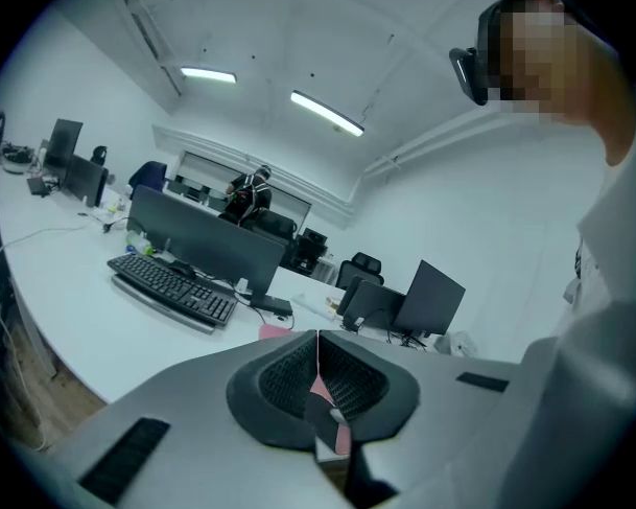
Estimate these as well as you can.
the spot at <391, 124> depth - 2.05 m
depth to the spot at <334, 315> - 0.78 m
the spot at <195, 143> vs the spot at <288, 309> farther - The spot at <195, 143>
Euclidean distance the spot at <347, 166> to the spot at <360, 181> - 0.47 m
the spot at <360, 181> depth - 3.26 m
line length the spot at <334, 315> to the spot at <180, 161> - 4.80 m
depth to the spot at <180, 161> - 2.79 m
